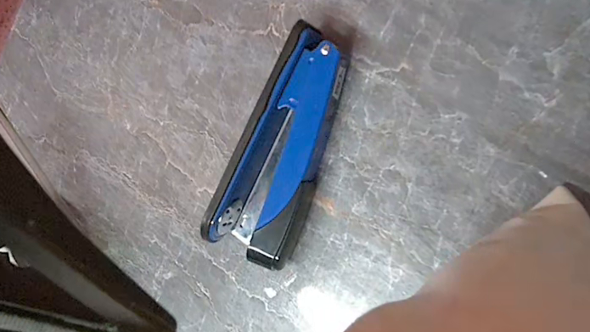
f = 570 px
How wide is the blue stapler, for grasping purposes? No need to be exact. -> Side to side, the width of the blue stapler is about 5cm.
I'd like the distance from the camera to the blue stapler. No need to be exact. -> The depth of the blue stapler is 39cm.
